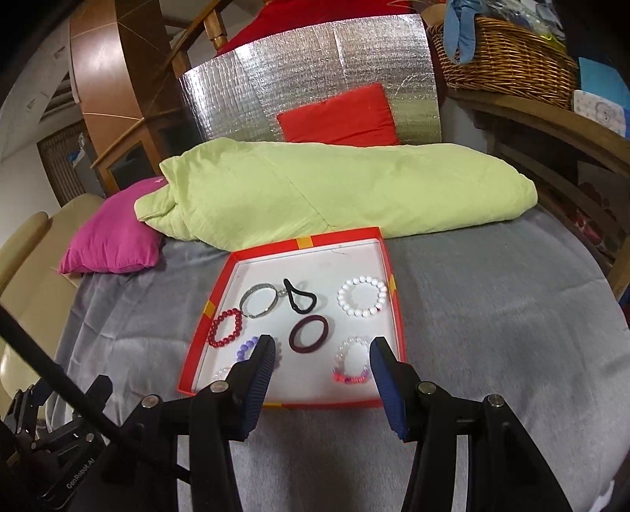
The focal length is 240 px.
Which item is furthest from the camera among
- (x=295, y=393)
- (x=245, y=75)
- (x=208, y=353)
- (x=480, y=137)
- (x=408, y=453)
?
(x=480, y=137)

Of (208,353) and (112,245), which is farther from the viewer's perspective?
(112,245)

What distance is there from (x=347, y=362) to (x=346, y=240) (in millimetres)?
210

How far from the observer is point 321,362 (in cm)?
25.7

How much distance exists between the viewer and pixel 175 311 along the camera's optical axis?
395mm

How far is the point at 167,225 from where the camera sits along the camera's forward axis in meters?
0.464

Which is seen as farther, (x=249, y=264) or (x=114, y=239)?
(x=114, y=239)

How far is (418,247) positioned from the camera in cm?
36.1

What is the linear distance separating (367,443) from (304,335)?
146 mm

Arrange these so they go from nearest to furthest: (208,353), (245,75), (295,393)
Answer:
1. (295,393)
2. (208,353)
3. (245,75)

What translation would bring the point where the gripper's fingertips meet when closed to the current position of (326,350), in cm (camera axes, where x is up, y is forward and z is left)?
(-4.6, 13.7, -0.7)

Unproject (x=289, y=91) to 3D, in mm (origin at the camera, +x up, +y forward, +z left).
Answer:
(707, 714, 112)

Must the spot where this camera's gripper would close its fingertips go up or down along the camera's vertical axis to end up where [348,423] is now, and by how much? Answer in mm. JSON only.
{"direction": "down", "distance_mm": 105}

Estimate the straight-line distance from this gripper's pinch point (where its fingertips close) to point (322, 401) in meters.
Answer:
0.131

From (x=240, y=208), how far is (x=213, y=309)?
7.31 inches

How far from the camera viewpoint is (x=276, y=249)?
1.357 feet

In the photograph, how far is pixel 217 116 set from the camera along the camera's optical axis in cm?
78.1

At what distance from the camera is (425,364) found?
226mm

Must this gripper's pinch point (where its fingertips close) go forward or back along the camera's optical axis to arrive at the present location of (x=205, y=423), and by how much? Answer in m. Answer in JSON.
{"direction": "back", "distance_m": 0.071}

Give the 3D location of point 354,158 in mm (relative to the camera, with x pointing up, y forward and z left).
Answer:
(214, 395, -64)

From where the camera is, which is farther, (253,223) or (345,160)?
(253,223)

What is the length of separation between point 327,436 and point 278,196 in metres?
0.364

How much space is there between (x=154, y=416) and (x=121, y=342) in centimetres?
47.9

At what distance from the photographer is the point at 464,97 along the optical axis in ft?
1.728

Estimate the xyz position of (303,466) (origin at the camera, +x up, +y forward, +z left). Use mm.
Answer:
(-179, 178, 15)

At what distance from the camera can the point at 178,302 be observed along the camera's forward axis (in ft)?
1.349

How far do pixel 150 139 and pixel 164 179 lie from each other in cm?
26.4
